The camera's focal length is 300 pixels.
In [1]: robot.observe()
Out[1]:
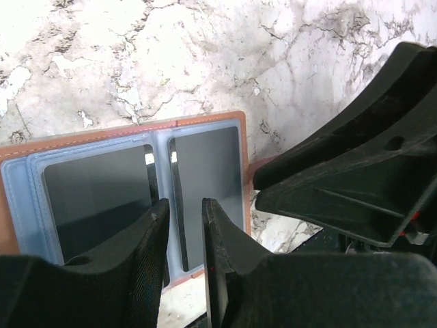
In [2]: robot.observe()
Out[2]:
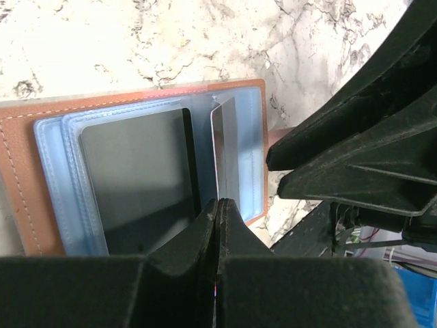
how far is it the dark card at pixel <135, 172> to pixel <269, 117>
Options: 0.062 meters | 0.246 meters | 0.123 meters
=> 0.123 meters
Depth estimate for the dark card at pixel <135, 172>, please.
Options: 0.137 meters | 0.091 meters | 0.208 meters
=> 0.137 meters
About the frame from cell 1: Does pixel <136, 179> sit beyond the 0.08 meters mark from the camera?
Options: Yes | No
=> Yes
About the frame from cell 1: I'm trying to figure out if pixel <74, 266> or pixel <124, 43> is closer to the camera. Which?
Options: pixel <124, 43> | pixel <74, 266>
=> pixel <74, 266>
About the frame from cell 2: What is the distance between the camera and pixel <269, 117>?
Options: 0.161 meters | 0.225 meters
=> 0.225 meters
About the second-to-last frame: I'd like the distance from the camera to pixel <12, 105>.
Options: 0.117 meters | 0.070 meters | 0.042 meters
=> 0.117 meters
